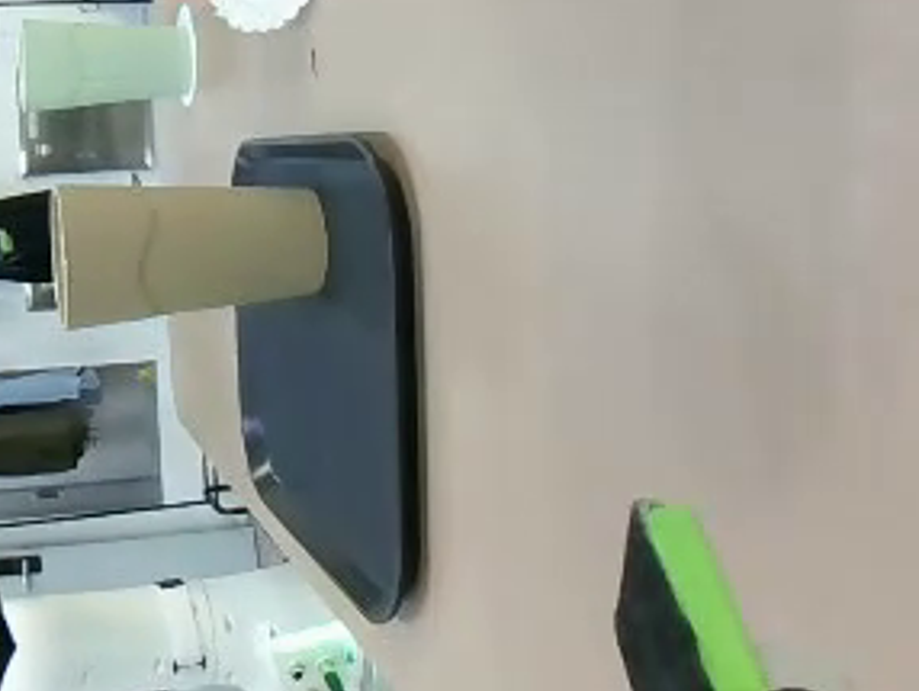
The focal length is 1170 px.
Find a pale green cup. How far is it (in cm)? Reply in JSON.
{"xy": [75, 62], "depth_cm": 103.8}
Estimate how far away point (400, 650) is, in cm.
60.7
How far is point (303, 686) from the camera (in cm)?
108.3
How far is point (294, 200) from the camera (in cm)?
68.8
